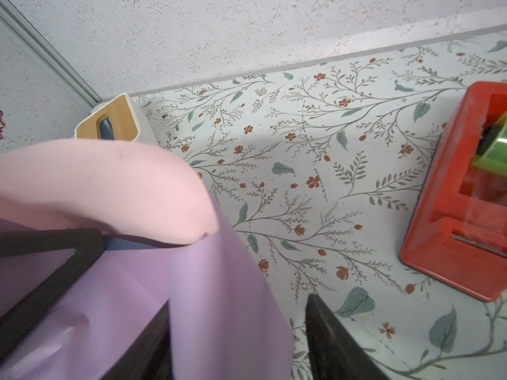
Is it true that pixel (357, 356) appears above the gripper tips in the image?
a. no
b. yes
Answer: a
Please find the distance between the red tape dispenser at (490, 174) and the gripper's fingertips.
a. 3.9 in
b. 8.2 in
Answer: b
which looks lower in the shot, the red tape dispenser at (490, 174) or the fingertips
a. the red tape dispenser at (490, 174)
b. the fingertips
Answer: b
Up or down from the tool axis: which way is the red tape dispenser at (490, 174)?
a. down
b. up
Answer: b
